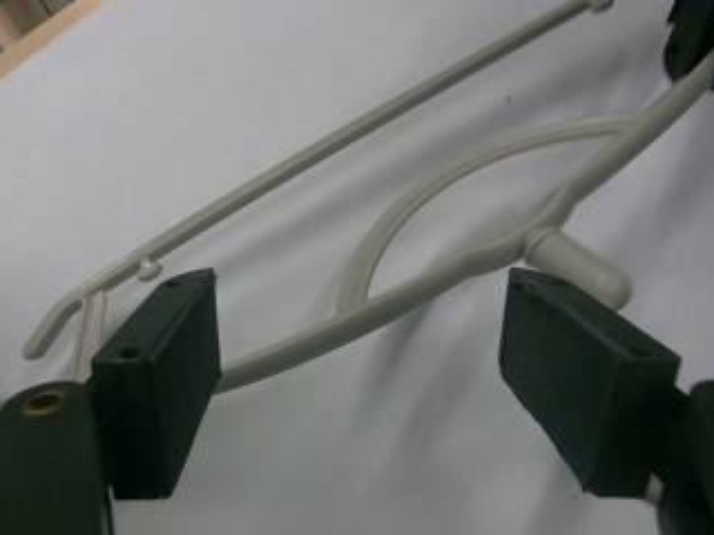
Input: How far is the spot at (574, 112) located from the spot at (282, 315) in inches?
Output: 6.9 inches.
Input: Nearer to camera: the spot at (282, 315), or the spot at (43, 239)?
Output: The spot at (282, 315).
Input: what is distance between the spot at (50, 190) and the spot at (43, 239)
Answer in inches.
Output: 1.6 inches.
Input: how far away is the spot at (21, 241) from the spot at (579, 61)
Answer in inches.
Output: 12.6 inches.
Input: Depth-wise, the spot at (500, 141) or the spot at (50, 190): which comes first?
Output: The spot at (500, 141).
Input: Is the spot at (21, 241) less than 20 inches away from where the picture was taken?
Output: Yes.
